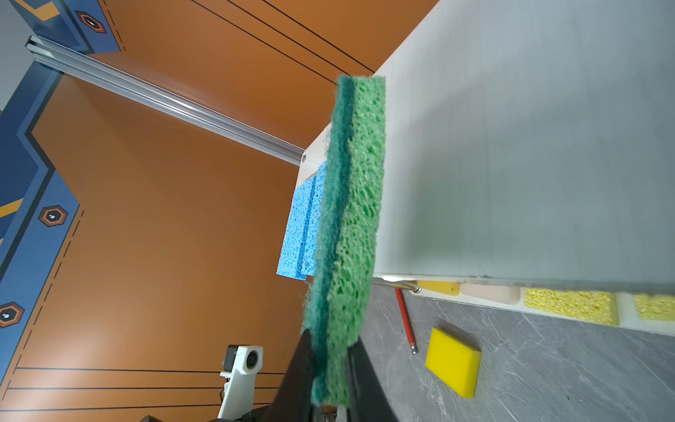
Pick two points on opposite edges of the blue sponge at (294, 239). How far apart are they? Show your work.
Actual size ≈ 12.2 cm
Edge pixels: (291, 277), (300, 185)
Apparent size = sqrt((300 - 291)^2 + (277 - 185)^2) = 92 px
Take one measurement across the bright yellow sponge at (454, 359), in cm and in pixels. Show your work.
Actual size ≈ 7.6 cm
Edge pixels: (443, 381), (463, 343)
Apparent size = sqrt((463 - 443)^2 + (381 - 343)^2) = 43 px
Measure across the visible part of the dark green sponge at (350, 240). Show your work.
Actual size ≈ 2.1 cm
Edge pixels: (317, 236), (375, 244)
Apparent size = sqrt((375 - 317)^2 + (244 - 236)^2) = 59 px
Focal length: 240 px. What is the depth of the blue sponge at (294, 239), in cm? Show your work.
Distance = focal length * actual size / apparent size = 240 * 12.2 / 92 = 31.8 cm
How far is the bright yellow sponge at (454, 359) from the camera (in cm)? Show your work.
Distance = focal length * actual size / apparent size = 240 * 7.6 / 43 = 42.4 cm
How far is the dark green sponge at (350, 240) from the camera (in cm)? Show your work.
Distance = focal length * actual size / apparent size = 240 * 2.1 / 59 = 8.5 cm
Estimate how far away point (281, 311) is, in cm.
72.8
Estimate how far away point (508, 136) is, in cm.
10.9
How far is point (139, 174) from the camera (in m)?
0.61
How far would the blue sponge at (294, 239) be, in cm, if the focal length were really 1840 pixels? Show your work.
Distance = focal length * actual size / apparent size = 1840 * 12.2 / 92 = 244.0 cm
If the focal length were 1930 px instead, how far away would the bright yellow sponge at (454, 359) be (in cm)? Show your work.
Distance = focal length * actual size / apparent size = 1930 * 7.6 / 43 = 341.1 cm
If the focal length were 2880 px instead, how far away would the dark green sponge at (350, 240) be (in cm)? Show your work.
Distance = focal length * actual size / apparent size = 2880 * 2.1 / 59 = 102.5 cm
